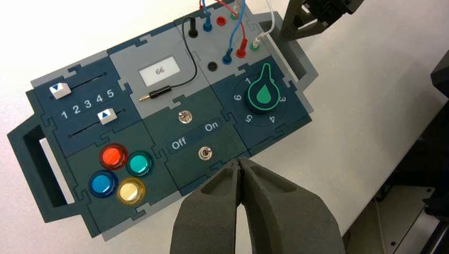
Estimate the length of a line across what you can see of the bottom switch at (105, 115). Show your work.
Actual span ≈ 1.9 cm
Edges: (99, 119), (114, 112)
Span in the image = √((114 - 99)² + (119 - 112)²) = 17 px
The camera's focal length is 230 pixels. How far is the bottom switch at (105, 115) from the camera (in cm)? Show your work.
Depth = focal length × actual span / span in the image = 230 × 1.9 / 17 = 25.7 cm
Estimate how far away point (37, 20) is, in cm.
38.9
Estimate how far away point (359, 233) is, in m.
0.464
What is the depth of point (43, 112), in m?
0.275
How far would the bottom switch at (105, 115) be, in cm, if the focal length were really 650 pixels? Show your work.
Depth = focal length × actual span / span in the image = 650 × 1.9 / 17 = 72.6 cm
